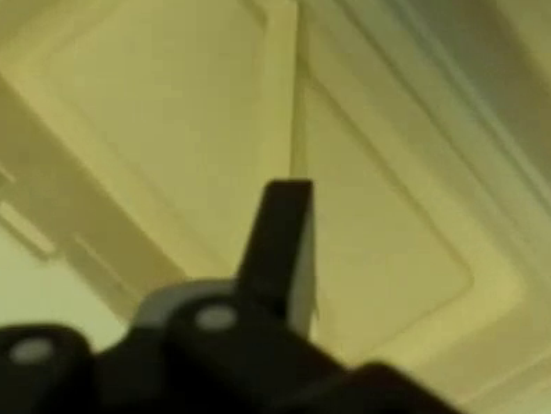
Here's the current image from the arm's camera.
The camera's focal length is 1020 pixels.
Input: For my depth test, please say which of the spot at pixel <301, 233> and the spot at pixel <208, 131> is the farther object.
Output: The spot at pixel <208, 131>, by depth.
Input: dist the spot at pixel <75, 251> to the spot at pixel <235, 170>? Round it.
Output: About 0.06 metres apart.
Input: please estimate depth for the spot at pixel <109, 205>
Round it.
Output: Around 0.39 metres.
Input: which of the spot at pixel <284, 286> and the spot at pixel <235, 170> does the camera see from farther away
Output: It's the spot at pixel <235, 170>.
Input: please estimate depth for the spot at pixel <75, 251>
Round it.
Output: The camera is 0.37 metres from the spot at pixel <75, 251>.
